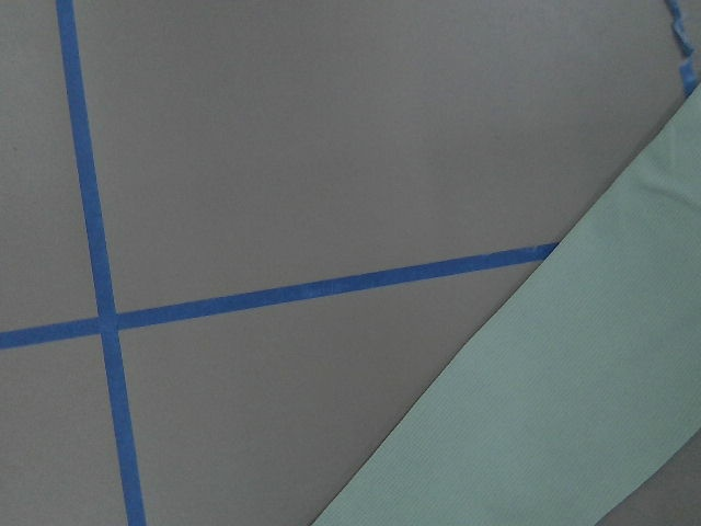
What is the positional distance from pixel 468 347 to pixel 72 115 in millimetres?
282

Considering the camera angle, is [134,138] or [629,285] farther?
[629,285]

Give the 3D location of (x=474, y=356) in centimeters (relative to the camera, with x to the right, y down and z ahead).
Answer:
(7.7, 5.7, 31.9)

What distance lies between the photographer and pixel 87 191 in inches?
12.07

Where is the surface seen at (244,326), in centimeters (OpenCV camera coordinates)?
(-6.4, 3.6, 30.9)

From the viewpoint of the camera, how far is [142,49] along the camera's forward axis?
317mm

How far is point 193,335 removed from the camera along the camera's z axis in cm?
30.6

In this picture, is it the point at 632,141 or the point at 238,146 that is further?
the point at 632,141

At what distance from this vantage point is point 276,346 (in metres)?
0.310

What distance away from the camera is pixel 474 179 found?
12.98 inches

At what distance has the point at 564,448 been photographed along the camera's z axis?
31.9 centimetres

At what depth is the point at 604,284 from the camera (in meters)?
0.330

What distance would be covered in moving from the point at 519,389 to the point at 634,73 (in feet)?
0.747

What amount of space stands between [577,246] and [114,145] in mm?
298

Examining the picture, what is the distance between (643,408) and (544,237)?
0.126m

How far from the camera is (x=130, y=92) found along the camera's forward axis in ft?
1.030

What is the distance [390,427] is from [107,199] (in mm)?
221

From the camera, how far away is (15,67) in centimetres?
30.9

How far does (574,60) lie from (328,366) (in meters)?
0.261

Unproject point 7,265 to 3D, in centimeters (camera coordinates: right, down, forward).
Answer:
(-20.3, 0.0, 29.9)
